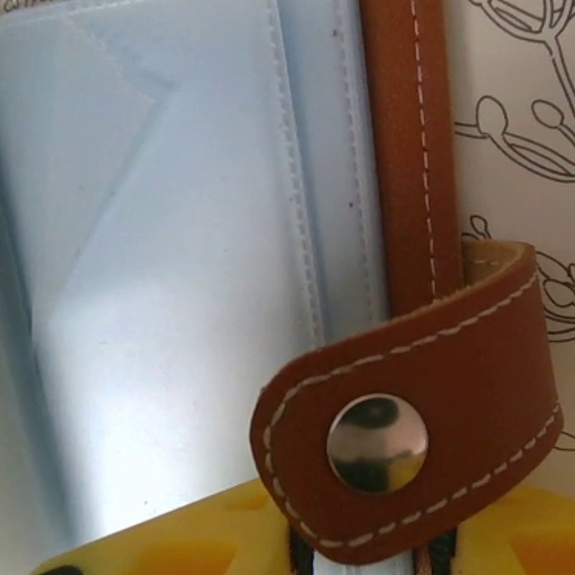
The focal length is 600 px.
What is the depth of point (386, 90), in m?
0.081
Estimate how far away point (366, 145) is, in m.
0.082
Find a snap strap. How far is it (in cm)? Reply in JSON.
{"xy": [407, 430], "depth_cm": 6.1}
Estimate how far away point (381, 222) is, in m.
0.084
